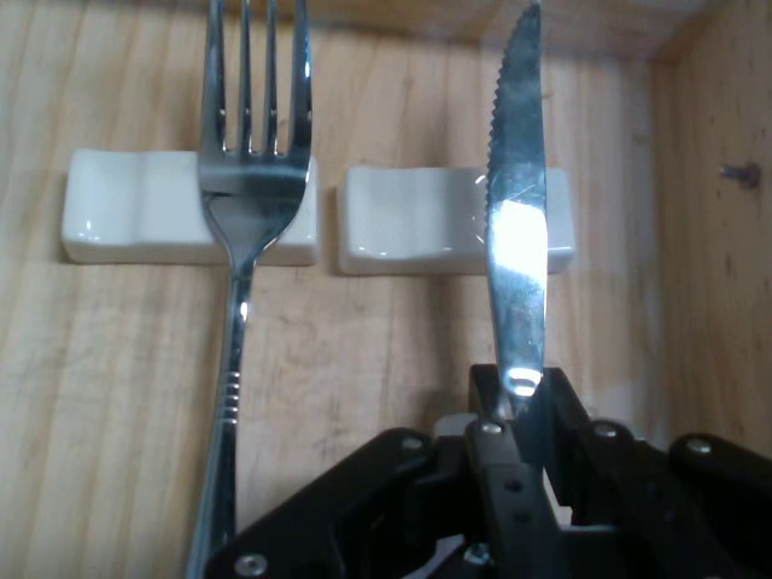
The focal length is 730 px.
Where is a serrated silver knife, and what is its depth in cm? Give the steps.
Location: (515, 244)
Edges: (487, 210), (545, 210)
Span in the image = 545 − 487 = 58 px
Physical span ≈ 1.4 cm
Distance = focal length × physical span / span in the image = 730 × 1.4 / 58 = 17.6 cm
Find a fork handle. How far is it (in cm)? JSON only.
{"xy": [215, 521], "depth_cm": 20.7}
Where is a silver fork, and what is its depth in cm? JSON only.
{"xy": [253, 189], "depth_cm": 21.9}
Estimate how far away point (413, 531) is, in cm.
13.2
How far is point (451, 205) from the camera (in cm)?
23.6
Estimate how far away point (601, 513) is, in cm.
12.4
